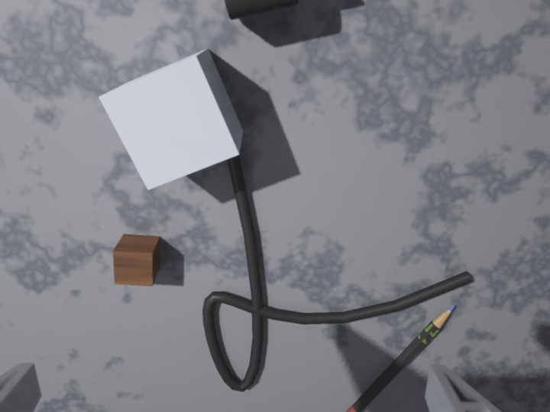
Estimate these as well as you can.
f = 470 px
**Question:** I'd like the distance from the camera to point (543,46).
**Answer:** approximately 22.9 cm

**Question:** How far from point (543,46) is point (290,390)?
**Answer:** approximately 24.3 cm

**Question:** What distance is point (315,83) from the camera at?
**Answer:** approximately 23.3 cm

